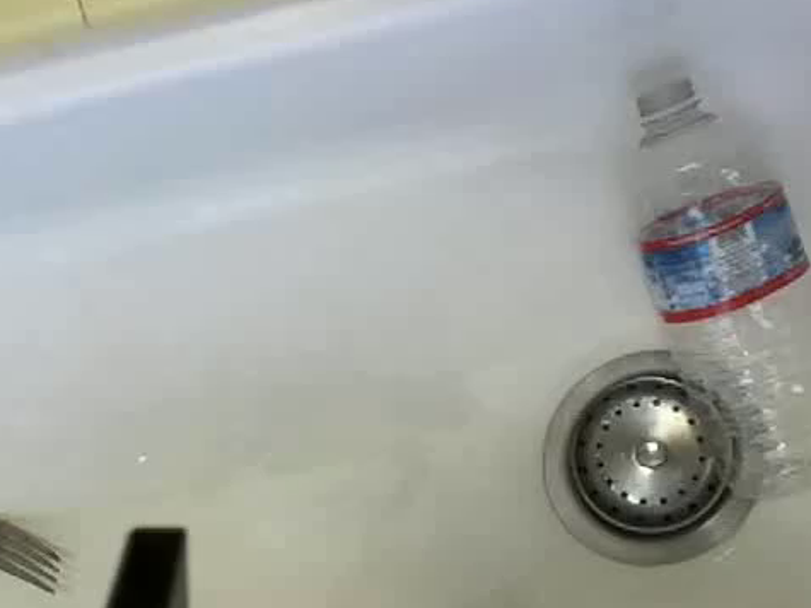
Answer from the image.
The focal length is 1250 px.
Estimate the width of the drain @ [639, 436]: is it below 200 mm? Yes or no? yes
The drain @ [639, 436] doesn't move. Which direction in the frame, up or down, does the plastic bottle @ [723, 245] have to travel to reach it? down
